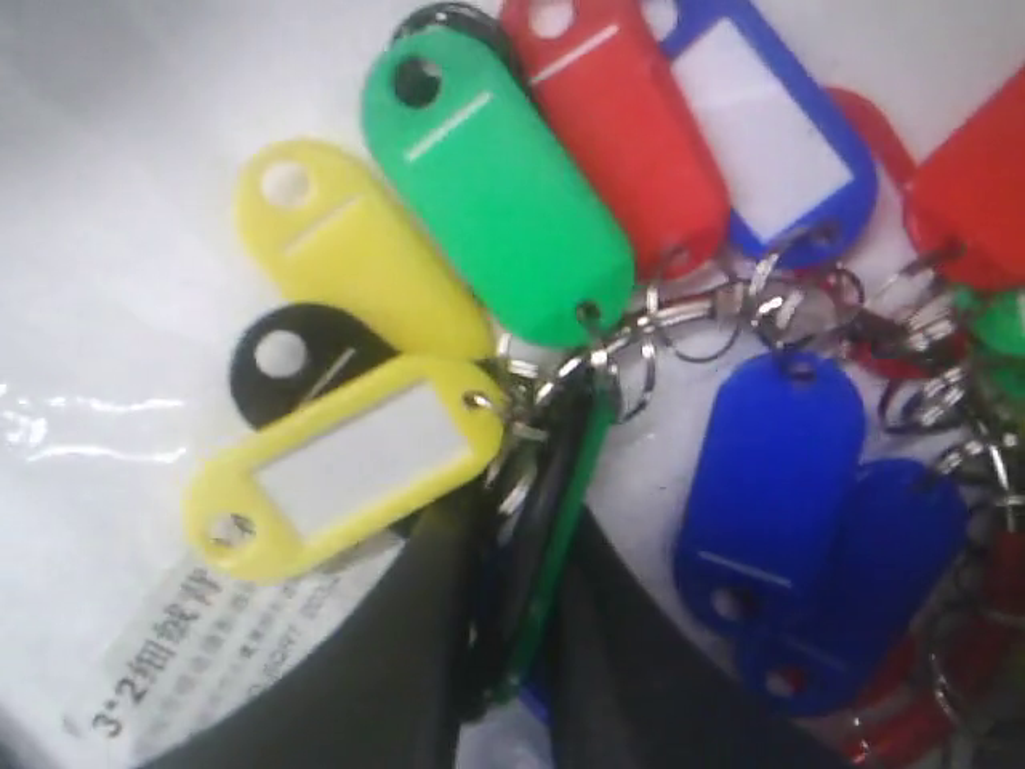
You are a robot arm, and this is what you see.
### how wide is the key tags located at (x=497, y=193), more than 0.034 meters?
No

### Sanity check: how long is the key tags located at (x=497, y=193) really (metres)?
Approximately 0.042 meters.

